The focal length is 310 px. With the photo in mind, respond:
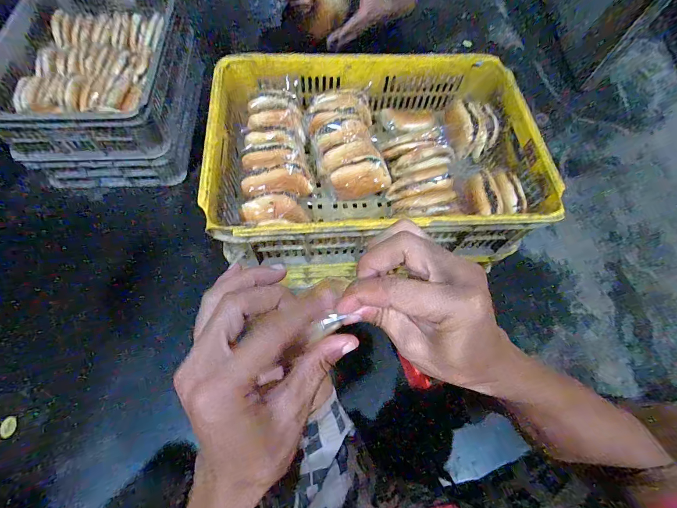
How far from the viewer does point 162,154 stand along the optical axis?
2.972ft

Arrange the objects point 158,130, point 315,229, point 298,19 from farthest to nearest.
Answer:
point 158,130, point 298,19, point 315,229

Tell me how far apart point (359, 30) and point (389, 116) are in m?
0.196

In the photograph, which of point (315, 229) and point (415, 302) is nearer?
point (415, 302)

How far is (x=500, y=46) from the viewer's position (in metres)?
0.658

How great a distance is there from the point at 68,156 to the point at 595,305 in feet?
4.209

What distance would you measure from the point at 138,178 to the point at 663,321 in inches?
48.69

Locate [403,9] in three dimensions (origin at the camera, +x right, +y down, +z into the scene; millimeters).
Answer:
(146, -549, 703)

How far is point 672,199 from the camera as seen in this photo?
1.318ft

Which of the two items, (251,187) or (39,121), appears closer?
(251,187)

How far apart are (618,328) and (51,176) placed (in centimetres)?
142.4

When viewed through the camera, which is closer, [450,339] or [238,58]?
[450,339]

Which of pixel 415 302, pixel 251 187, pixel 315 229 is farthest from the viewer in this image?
pixel 251 187

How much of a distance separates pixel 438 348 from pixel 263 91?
2.270 feet

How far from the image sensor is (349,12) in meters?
0.672

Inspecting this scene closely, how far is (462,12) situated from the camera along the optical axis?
0.676 meters

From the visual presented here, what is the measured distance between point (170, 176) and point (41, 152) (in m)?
0.311

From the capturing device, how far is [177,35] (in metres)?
0.916

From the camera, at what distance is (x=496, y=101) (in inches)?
26.80

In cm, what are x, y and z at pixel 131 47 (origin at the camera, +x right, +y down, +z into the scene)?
(-65.1, -64.8, 98.2)

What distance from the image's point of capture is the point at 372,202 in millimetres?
682

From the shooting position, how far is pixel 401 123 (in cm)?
70.9

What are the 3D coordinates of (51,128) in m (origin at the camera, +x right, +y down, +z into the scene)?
(-0.708, -0.309, 0.769)
